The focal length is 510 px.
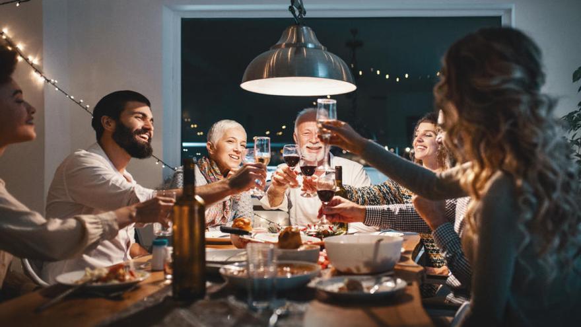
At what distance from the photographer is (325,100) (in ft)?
5.83

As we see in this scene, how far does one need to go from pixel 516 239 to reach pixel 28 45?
11.5 feet

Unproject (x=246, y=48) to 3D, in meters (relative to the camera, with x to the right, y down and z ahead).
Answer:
(-0.37, -0.97, 4.32)

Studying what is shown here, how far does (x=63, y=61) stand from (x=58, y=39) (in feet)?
0.53

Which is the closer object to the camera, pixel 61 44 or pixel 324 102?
pixel 324 102

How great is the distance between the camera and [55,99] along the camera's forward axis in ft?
12.2

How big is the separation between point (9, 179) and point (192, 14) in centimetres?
187

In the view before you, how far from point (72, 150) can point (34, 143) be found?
14.3 inches

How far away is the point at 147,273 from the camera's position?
1.44 meters

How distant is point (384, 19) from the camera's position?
4176 mm

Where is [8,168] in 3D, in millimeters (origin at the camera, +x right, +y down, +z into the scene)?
(-2016, 33, 3641)

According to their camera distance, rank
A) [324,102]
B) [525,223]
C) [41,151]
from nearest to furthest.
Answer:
[525,223] → [324,102] → [41,151]

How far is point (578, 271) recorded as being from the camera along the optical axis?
4.12ft

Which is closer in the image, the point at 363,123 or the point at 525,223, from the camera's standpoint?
the point at 525,223

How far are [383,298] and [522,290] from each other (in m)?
0.32

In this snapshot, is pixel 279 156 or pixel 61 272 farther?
pixel 279 156

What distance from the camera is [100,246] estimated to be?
215cm

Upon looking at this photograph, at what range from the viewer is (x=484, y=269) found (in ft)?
3.73

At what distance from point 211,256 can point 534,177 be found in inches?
38.8

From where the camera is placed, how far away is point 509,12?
13.0 feet

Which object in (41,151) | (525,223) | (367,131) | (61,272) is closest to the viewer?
(525,223)

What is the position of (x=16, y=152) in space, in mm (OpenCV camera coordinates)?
(-1950, -80, 3615)

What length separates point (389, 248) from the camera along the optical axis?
1442mm
